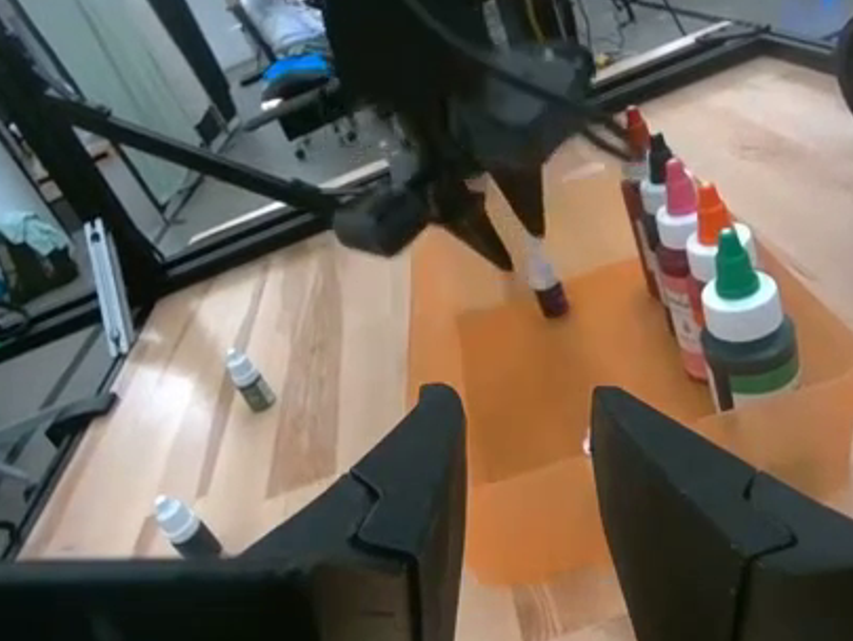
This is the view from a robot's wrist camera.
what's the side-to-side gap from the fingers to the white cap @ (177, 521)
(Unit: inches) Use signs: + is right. -6.4
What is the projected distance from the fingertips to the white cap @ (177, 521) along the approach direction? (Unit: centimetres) 19.9
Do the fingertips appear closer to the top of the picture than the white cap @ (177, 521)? yes
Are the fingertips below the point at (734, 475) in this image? no
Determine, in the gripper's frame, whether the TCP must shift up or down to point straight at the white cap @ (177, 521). down
